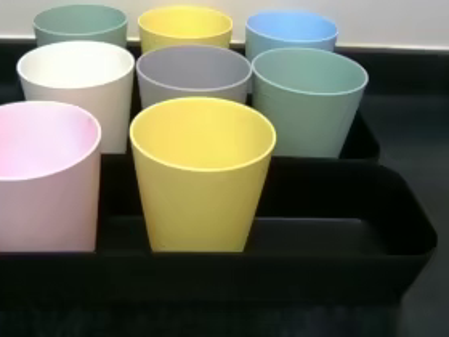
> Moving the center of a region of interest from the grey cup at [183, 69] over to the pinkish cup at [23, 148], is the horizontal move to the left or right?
Left
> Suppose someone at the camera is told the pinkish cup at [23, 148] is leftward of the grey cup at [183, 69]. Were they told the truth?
Yes
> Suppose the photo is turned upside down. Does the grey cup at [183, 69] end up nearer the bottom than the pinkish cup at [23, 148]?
Yes
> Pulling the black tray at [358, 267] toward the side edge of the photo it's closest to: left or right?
Right
